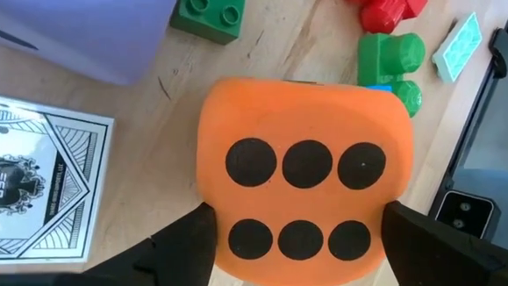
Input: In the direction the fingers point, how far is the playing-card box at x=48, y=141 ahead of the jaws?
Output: 11 mm.
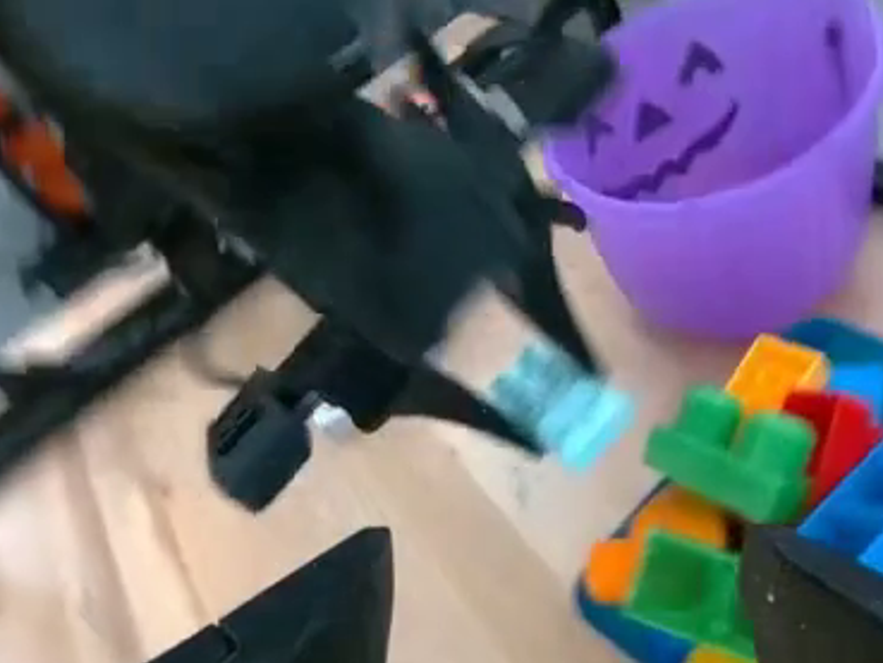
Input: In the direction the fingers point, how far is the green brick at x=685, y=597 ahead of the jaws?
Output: 142 mm.
